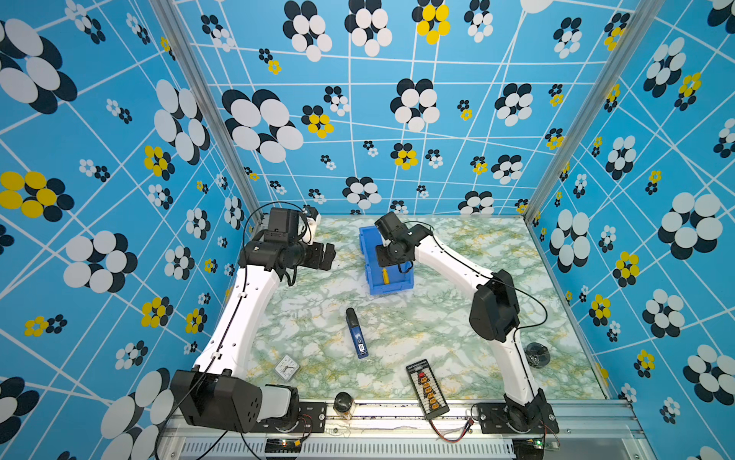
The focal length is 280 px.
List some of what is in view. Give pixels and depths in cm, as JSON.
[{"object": "red and black cable", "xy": [471, 422], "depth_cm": 73.8}, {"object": "small white square clock", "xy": [286, 367], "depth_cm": 81.5}, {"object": "aluminium front rail", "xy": [441, 429], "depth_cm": 73.5}, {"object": "small dark glass jar", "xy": [343, 403], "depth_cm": 67.8}, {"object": "aluminium corner frame post", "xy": [165, 10], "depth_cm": 69.0}, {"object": "right aluminium corner post", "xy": [647, 11], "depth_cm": 68.7}]
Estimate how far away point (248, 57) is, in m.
0.804
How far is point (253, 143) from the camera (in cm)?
100.5
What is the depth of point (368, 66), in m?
0.820
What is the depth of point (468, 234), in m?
1.164
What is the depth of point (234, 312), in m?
0.449
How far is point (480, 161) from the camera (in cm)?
106.8
